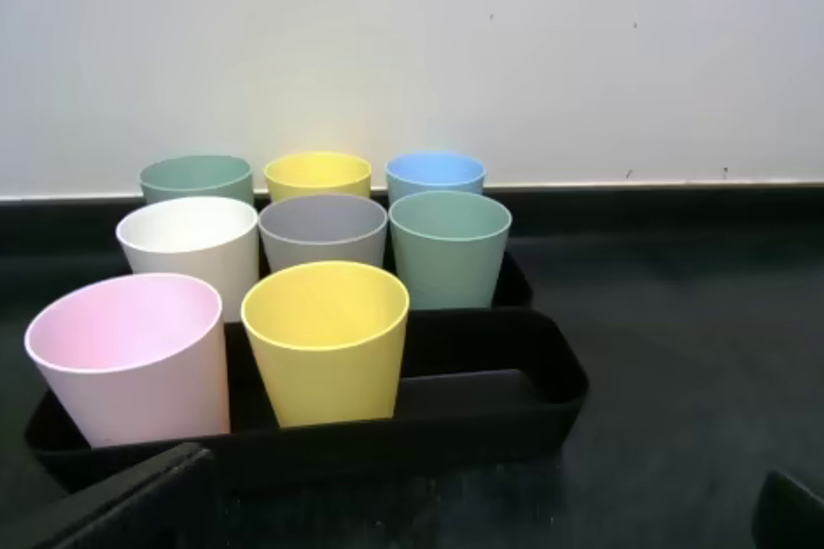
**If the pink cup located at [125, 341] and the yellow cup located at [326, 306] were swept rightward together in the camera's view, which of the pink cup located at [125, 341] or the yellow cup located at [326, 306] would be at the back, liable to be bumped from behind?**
the pink cup

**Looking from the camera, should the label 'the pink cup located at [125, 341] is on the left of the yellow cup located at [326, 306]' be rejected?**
no

